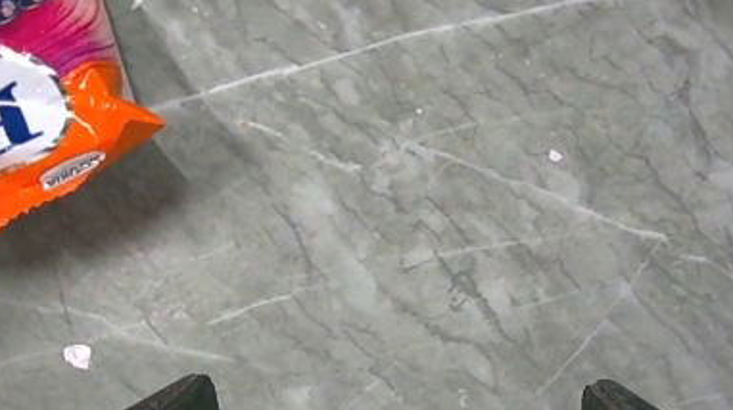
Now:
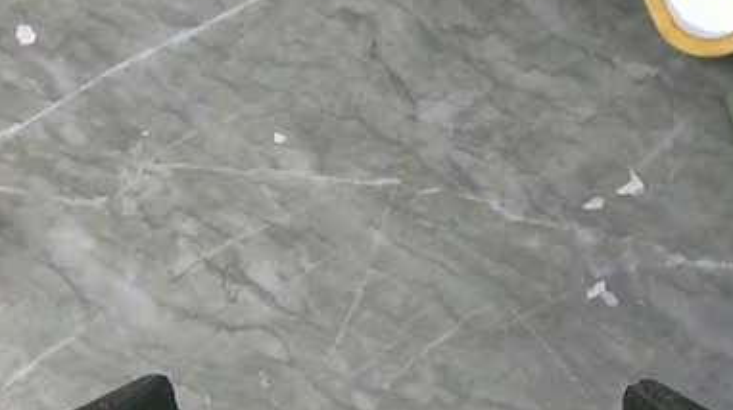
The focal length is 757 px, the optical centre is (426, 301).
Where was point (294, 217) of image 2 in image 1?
[545, 243]
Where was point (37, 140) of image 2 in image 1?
[309, 88]
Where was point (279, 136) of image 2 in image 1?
[555, 154]
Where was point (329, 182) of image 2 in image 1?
[592, 218]
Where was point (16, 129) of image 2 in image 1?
[292, 70]
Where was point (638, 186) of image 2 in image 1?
out of view
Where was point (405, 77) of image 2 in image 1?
[709, 129]
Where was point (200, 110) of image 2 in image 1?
[482, 103]
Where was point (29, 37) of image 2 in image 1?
out of view
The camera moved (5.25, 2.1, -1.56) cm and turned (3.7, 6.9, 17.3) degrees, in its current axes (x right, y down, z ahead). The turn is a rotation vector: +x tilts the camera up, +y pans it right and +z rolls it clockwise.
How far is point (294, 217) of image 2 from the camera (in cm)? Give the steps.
Same point in image 1: (545, 243)
Lens distortion: small
With the camera's turn undone = (545, 243) rotated by (-3.7, -6.9, -17.3) degrees = (439, 273)
Disparity in x = 439 - 294 = 145 px
Pixels from centre = 439 - 426 = 13 px
Depth = (focal length * move right - pixels from centre * move ahead) / disparity = (757 * 5.25 - 13 * (-1.56)) / 145 = (3974.25 - (-20.28)) / 145 = 3994.53 / 145 = 27.5 cm
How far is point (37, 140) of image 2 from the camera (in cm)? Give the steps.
Same point in image 1: (309, 88)
Lens distortion: small
With the camera's turn undone = (309, 88) rotated by (-3.7, -6.9, -17.3) degrees = (165, 192)
Disparity in x = 165 - 37 = 128 px
Pixels from centre = 165 - 426 = -261 px
Depth = (focal length * move right - pixels from centre * move ahead) / disparity = (757 * 5.25 - (-261) * (-1.56)) / 128 = (3974.25 - 407.16) / 128 = 3567.09 / 128 = 27.9 cm
